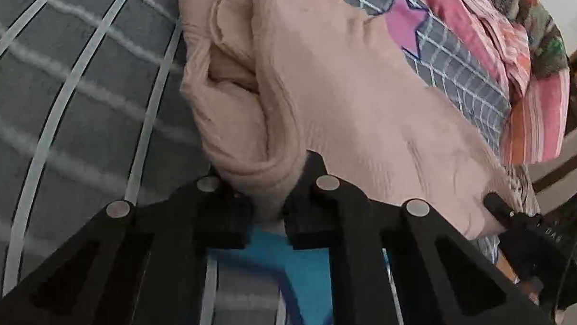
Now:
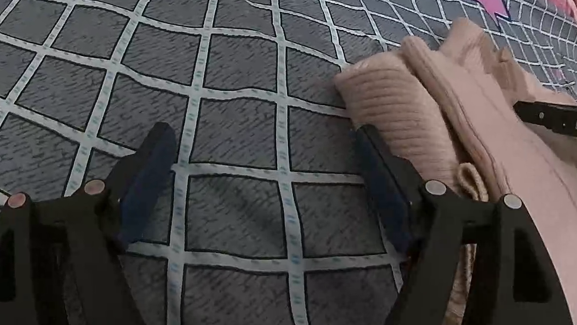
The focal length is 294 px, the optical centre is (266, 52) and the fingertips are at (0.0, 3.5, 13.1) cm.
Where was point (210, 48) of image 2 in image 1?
out of view
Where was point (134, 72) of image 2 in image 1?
out of view
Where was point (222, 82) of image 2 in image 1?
out of view
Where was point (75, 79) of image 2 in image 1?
out of view
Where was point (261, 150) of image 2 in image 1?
[66, 54]
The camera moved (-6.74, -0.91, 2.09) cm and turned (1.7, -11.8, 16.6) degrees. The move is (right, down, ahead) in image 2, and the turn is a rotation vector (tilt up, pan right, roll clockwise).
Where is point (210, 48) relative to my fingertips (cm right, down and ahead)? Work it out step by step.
Same point in image 1: out of view, so can't triangulate
Depth ≈ 14.9 cm
Right of the camera = (x - centre x) × depth / focal length = (210 - 266) × 14.9 / 294 = -2.8 cm
Down from the camera = (y - centre y) × depth / focal length = (48 - 52) × 14.9 / 294 = -0.2 cm
From the fingertips = (right, down, depth) - fingertips = (-2.8, -0.2, 14.9) - (0.0, 3.5, 13.1) = (-2.8, -3.7, 1.8) cm
Would the fingertips close on that exact spot? no
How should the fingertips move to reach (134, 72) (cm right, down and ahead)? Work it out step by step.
Same point in image 1: out of view, so can't triangulate
Depth ≈ 12.5 cm
Right of the camera ≈ -6.0 cm
Down from the camera ≈ 0.9 cm
From the fingertips = (right, down, depth) - fingertips = (-6.0, 0.9, 12.5) - (0.0, 3.5, 13.1) = (-6.0, -2.6, -0.6) cm
Would the fingertips close on that exact spot? no
